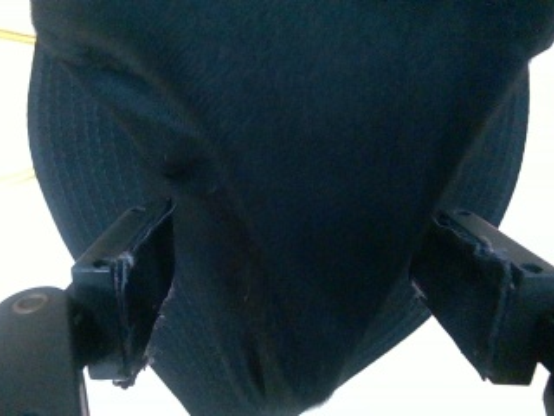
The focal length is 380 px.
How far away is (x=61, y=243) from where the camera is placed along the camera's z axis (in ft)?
0.610

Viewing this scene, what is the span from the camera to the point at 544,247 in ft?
0.695

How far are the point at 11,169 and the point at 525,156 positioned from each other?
10.65 inches

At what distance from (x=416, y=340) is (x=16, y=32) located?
261 mm

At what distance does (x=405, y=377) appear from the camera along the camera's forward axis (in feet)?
0.670

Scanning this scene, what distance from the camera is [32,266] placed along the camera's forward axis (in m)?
0.184

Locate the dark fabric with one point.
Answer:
(279, 130)

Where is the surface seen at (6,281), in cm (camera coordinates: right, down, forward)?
(-13.8, 3.8, 18.3)

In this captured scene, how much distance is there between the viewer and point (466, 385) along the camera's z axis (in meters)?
0.208

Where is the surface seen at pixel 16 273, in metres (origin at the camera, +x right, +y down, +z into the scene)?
(-0.133, 0.033, 0.183)

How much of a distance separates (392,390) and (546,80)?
7.35 inches

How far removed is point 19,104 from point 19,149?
0.023 metres

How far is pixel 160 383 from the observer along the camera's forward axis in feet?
0.623

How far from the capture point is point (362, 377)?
20.2cm

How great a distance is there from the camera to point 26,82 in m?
0.183
